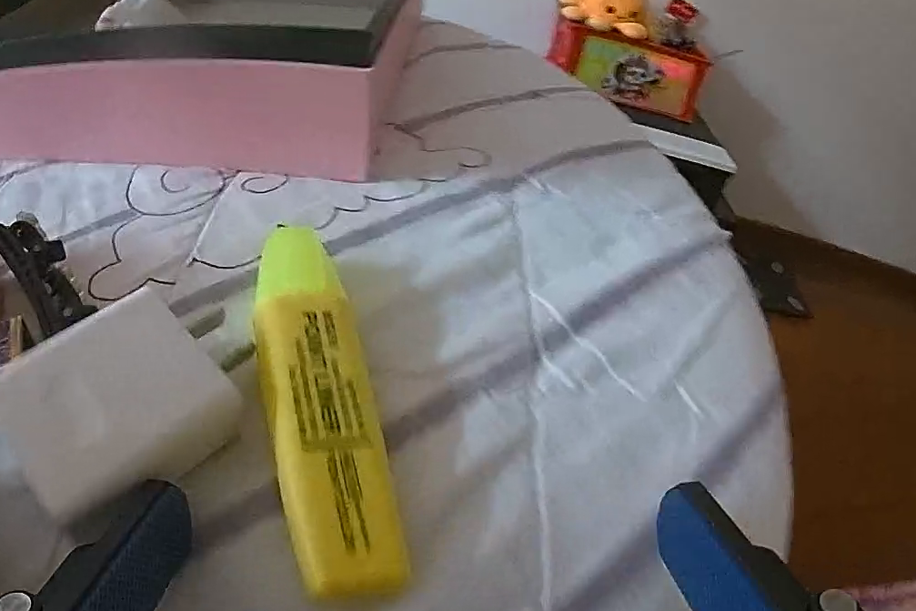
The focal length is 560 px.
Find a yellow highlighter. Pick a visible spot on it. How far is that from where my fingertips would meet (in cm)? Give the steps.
Where the fingertips would meet: at (423, 482), depth ≈ 12.9 cm
Yellow highlighter: at (337, 486), depth ≈ 10.6 cm
Forward = object depth − fingertip depth = 10.6 − 12.9 = -2.3 cm
Right of the fingertips ≈ -1.7 cm
Down from the fingertips ≈ -0.6 cm
Straight-line distance = √(forward² + right² + down²) = √((-2.3)² + (-1.7)² + (-0.6)²) = 2.9 cm
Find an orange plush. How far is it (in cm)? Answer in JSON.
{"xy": [609, 2], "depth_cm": 92.5}
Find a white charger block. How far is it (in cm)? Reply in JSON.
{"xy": [119, 401], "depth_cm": 10.2}
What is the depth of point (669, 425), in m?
0.14
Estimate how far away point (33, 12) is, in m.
0.28
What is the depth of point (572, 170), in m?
0.22
